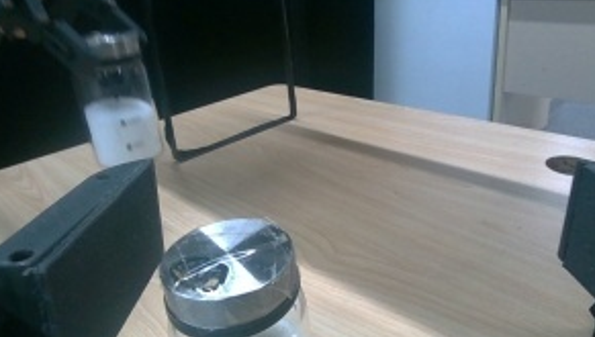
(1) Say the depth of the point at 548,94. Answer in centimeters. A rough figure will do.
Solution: 167 centimeters
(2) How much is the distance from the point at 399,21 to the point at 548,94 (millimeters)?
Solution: 745 millimeters
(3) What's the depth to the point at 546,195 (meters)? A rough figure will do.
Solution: 0.49 meters
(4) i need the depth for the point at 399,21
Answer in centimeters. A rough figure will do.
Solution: 204 centimeters
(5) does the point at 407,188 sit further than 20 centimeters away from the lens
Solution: yes
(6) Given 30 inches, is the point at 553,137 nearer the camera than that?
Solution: yes
